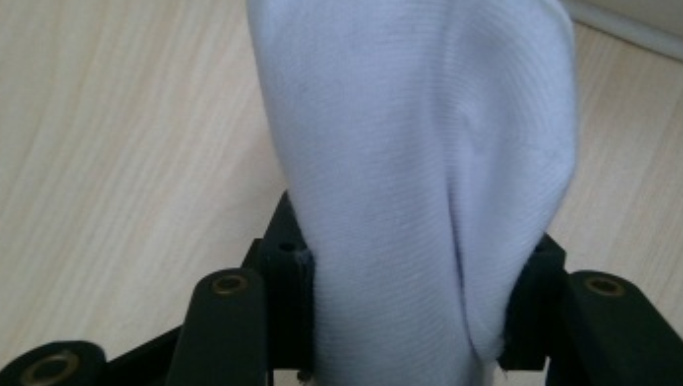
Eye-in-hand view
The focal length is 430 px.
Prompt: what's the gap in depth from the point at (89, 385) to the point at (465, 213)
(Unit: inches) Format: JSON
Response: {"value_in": 1}

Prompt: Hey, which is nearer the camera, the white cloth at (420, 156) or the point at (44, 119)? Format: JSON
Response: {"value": "white cloth at (420, 156)"}

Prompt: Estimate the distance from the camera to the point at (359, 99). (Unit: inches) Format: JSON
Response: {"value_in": 3}

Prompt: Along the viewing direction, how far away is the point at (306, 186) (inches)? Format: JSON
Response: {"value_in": 3}

